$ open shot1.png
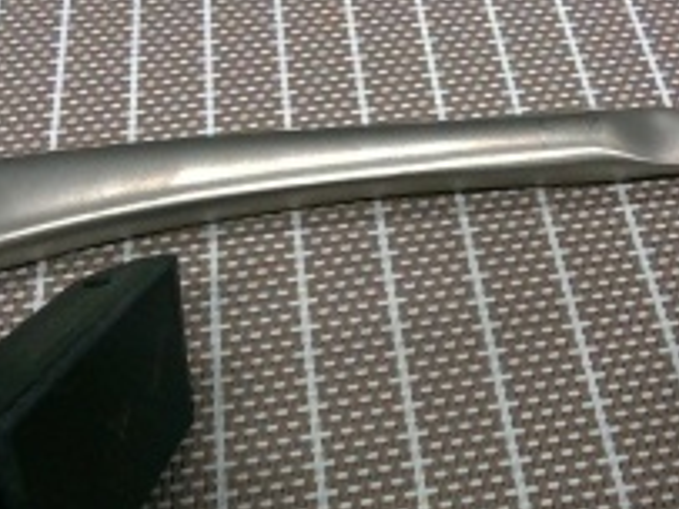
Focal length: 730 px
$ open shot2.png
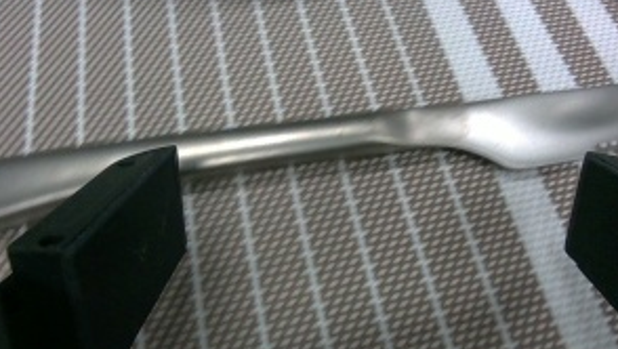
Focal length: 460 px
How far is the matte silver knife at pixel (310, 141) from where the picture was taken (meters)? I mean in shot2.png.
Approximately 0.114m.
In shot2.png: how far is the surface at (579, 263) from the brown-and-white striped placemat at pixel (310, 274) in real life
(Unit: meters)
Best guess: 0.058m.
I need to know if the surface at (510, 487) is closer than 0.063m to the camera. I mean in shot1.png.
no
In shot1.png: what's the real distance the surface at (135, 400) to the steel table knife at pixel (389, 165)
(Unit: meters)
It comes to 0.053m.
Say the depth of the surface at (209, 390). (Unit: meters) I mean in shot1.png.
Roughly 0.105m.
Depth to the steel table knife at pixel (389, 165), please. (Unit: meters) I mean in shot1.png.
0.113m from the camera.
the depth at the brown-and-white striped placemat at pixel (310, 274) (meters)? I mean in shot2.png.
Close to 0.106m.
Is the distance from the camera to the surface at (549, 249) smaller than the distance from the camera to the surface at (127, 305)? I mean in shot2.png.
no
